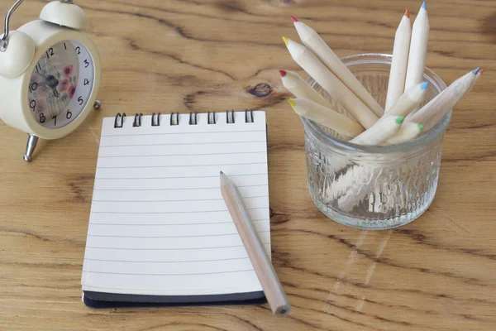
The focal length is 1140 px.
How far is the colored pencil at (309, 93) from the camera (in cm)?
57.8
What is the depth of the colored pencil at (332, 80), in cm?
58.9
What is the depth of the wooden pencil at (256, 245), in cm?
60.2
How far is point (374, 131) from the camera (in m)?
0.57
